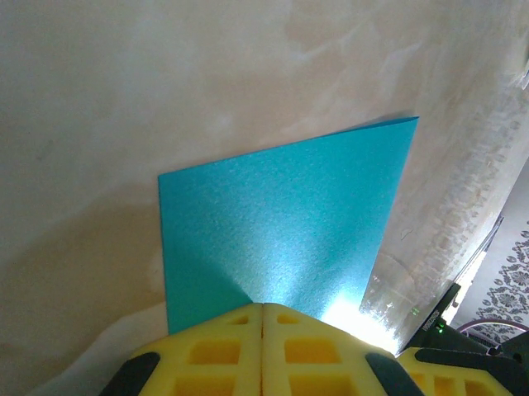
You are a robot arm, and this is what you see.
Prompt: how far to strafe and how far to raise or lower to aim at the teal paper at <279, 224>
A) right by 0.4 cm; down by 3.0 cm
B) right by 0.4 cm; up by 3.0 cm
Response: B

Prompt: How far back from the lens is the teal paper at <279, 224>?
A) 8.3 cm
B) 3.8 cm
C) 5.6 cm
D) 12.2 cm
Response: A

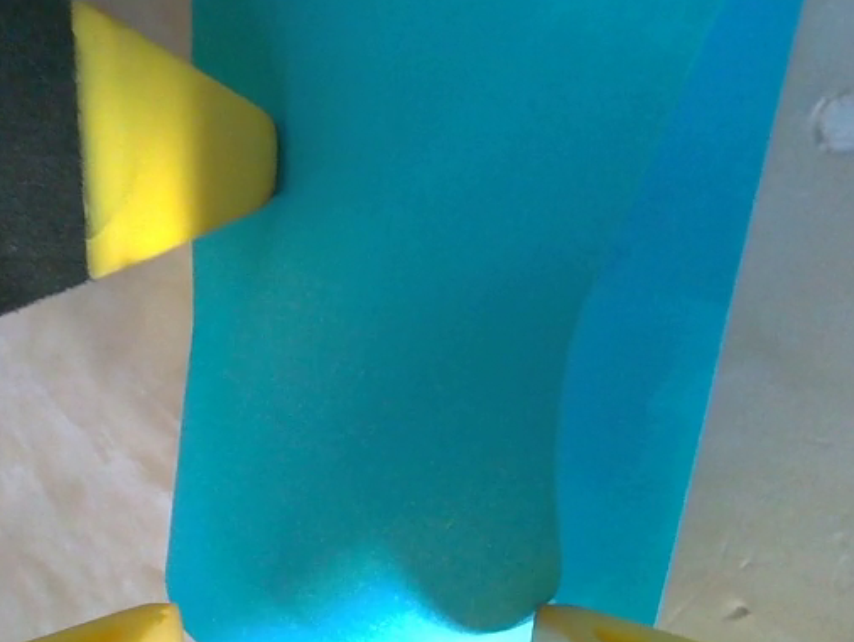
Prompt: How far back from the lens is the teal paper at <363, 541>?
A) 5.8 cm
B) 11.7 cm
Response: B

